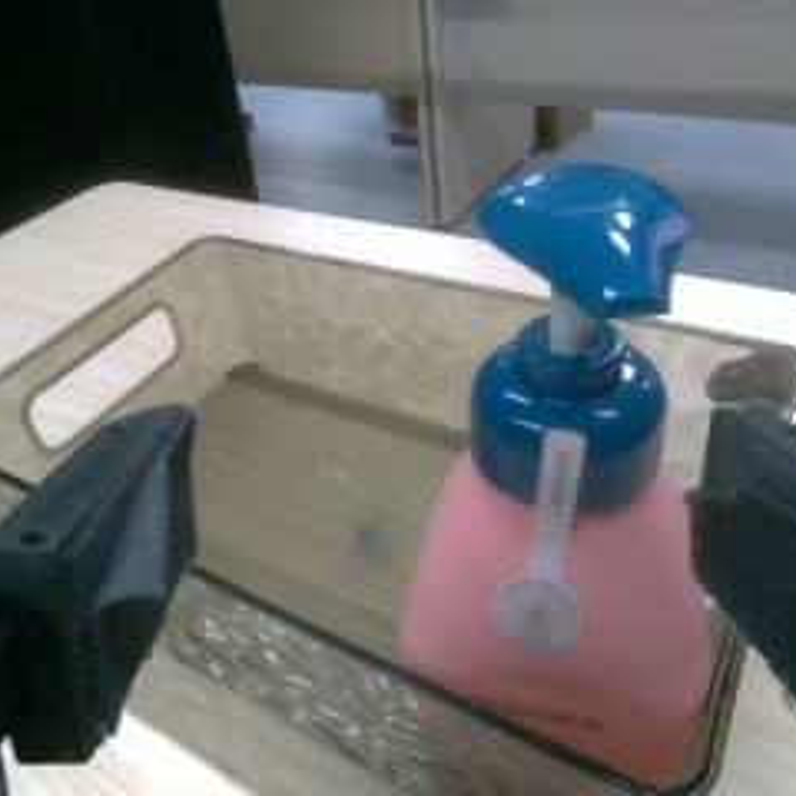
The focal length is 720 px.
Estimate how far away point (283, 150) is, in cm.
253.3
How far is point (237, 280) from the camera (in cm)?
34.9
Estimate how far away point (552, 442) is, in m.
0.126
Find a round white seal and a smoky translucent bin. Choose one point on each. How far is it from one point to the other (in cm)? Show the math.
Round white seal: pixel (535, 605), depth ≈ 14.2 cm
Smoky translucent bin: pixel (316, 353), depth ≈ 35.3 cm
Gap across the image ≈ 8.7 cm
Depth gap = 35.3 - 14.2 = 21.1 cm
Straight-line distance = √(gap across the image² + depth gap²) = √(8.7² + 21.1²) = 22.8 cm
